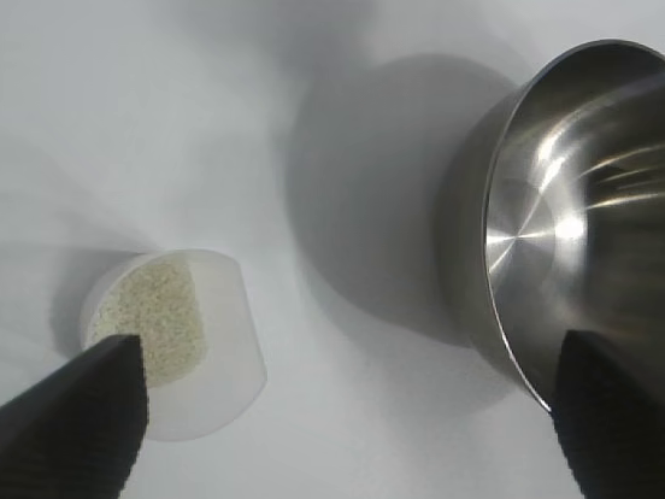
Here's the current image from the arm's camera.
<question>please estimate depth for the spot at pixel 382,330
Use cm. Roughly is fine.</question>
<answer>38cm.</answer>
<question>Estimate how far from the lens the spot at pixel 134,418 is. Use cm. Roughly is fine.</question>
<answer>11cm.</answer>
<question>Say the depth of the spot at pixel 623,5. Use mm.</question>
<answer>469mm.</answer>
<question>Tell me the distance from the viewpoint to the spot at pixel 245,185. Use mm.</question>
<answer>337mm.</answer>
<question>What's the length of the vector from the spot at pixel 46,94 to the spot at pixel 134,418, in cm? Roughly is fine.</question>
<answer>23cm.</answer>
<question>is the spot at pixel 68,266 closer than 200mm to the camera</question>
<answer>Nope.</answer>
